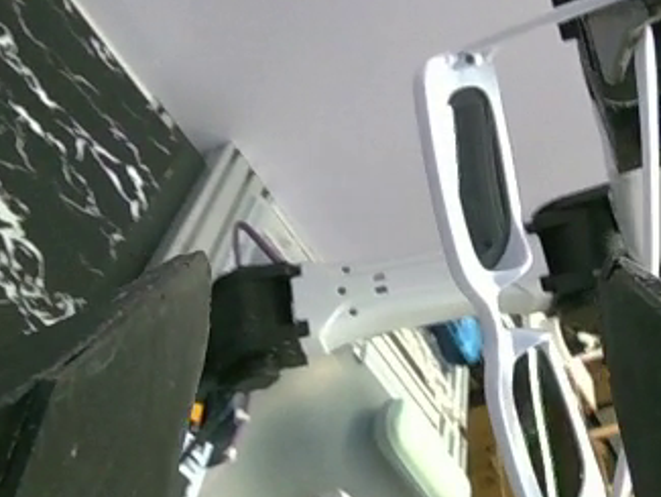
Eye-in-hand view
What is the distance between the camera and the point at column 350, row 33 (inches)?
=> I'd say 32.4 inches.
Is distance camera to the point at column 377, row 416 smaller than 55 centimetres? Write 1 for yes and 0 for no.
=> 0
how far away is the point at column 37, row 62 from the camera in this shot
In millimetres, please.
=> Its depth is about 696 millimetres.
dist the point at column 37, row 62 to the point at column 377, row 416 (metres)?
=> Estimated: 0.550 metres.
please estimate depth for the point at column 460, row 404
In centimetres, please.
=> It's about 123.5 centimetres away.
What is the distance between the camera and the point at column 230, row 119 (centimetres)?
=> It's 91.0 centimetres away.
